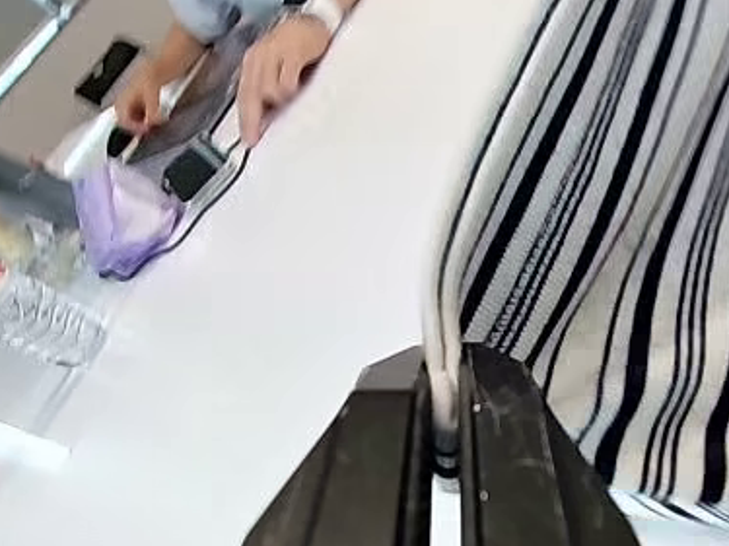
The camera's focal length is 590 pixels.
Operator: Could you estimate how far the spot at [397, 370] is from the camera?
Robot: The estimated depth of the spot at [397, 370] from the camera is 8.2 cm.
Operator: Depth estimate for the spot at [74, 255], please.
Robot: The camera is separated from the spot at [74, 255] by 85.0 cm.
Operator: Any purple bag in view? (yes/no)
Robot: Yes.
